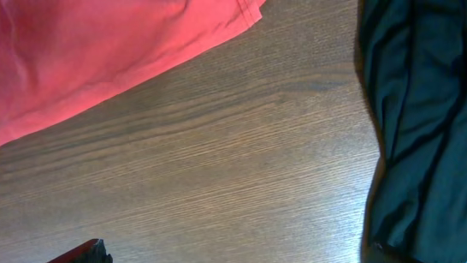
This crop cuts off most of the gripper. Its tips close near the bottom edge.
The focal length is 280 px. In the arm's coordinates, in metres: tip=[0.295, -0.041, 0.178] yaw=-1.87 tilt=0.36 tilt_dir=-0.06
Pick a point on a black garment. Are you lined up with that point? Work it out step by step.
Black garment: at (437, 42)
Going straight down, the gripper lands at: (253, 173)
Error right in the picture ≈ 0.157 m
Error up in the picture ≈ 0.119 m
Picture right, in the arm's axes = (cos(yaw), sin(yaw)) = (cos(-1.87), sin(-1.87)) = (-0.295, -0.956)
Picture up, in the arm's axes = (-sin(yaw), cos(yaw)) = (0.956, -0.295)
Move = error right * picture right + error up * picture up = 0.157 * (-0.295, -0.956) + 0.119 * (0.956, -0.295) = (0.067, -0.185) m
Target = tip + move = (0.295, -0.041) + (0.067, -0.185) = (0.362, -0.226) m
Length of the move = sqrt(0.067^2 + (-0.185)^2) = 0.197 m
Lined up (within 0.02 m)? 0.197 >= 0.02, so no
